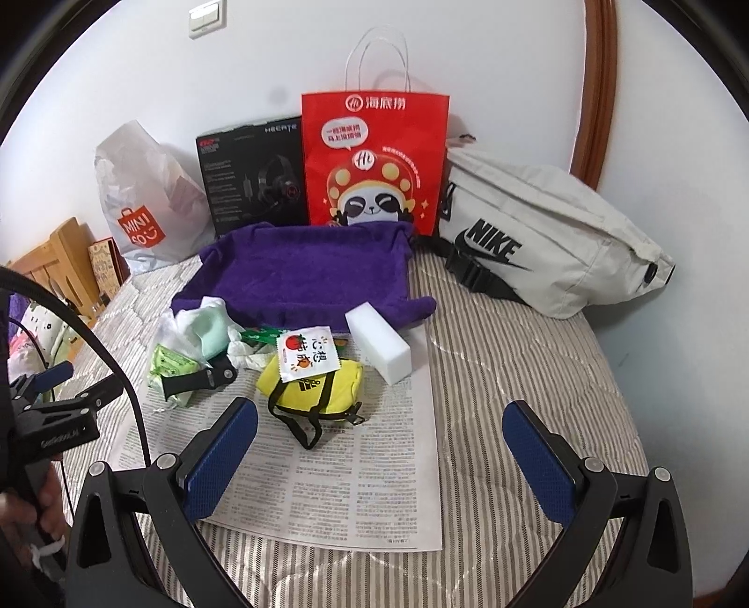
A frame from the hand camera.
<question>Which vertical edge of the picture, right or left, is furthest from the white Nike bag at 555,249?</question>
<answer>left</answer>
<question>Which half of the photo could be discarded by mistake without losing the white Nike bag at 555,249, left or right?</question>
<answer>left</answer>
